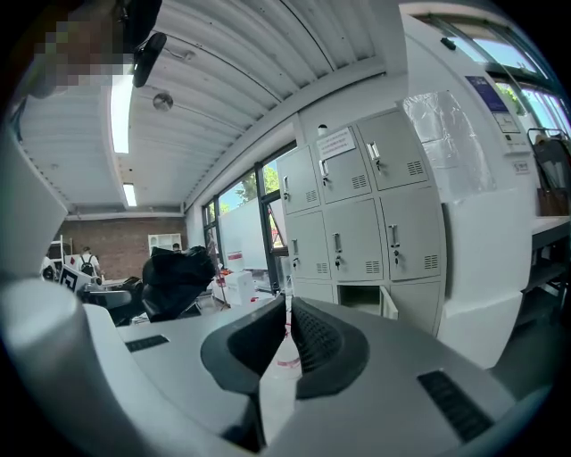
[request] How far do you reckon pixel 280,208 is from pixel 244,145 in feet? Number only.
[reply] 3.9
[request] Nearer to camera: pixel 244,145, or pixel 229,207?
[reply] pixel 244,145
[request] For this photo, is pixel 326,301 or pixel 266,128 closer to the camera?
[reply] pixel 326,301
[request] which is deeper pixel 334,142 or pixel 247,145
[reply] pixel 247,145
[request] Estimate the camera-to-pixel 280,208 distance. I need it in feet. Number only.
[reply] 6.8
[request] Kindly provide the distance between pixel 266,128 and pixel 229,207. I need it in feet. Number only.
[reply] 6.2
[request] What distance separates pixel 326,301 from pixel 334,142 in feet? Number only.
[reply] 3.3
